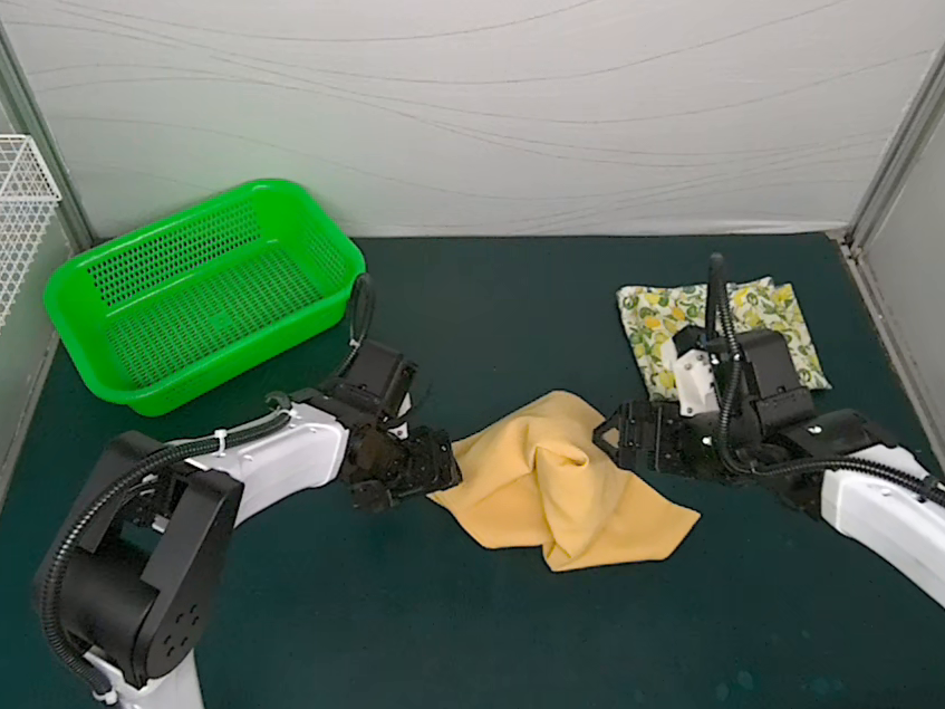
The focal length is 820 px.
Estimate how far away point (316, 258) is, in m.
1.167
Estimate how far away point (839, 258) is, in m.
1.244
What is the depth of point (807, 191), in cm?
121.7
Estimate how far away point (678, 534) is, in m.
0.923
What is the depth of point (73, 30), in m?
0.996
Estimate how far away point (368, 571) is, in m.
0.913
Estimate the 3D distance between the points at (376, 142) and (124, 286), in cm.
40.6
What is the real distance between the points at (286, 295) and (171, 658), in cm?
71.5
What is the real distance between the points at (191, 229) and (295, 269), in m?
0.156
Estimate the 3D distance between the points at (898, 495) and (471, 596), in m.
0.483
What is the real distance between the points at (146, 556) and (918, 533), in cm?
49.6
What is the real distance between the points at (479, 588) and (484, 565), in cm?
3.0
